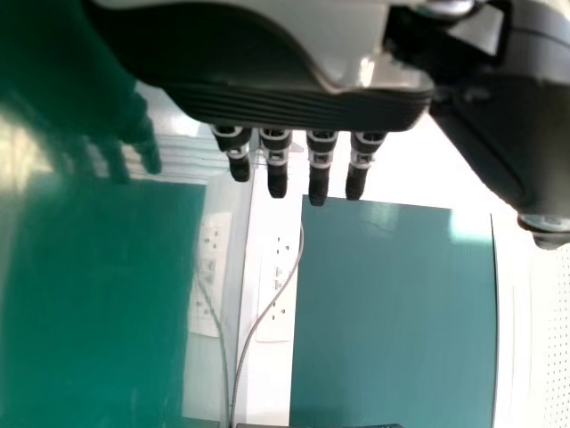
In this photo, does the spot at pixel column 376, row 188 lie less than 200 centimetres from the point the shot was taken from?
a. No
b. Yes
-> b
